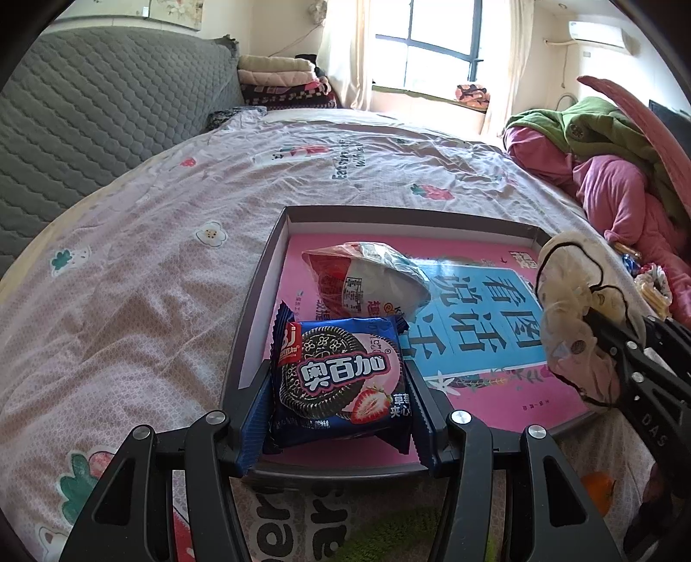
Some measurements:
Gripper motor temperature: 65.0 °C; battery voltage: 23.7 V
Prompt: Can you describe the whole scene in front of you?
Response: I'm looking across a bed with a pale patterned sheet, in a room with a bright window and an air conditioner on the wall. A shallow box with a pink and blue printed bottom sits on the bed, with snack packets in it, and black gripper fingers are around the front one. Folded bedding is stacked at the back, and pink and green blankets are piled on the right.

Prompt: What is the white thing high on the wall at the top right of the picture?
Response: It is an air conditioner.

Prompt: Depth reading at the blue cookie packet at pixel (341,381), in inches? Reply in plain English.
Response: It's about 3.9 in away.

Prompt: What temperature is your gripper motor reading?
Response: My gripper motor is reading 65.0 °C.

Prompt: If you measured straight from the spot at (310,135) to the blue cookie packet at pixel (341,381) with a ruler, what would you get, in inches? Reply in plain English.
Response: About 25.7 in.

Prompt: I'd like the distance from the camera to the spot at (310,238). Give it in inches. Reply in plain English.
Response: The depth is 9.8 in.

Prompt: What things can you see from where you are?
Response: I can see a bed, a shallow box, snack packets, blankets, folded bedding, a window, curtains, an air conditioner and black gripper parts.

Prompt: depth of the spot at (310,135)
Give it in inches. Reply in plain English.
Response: Maybe 22.8 in.

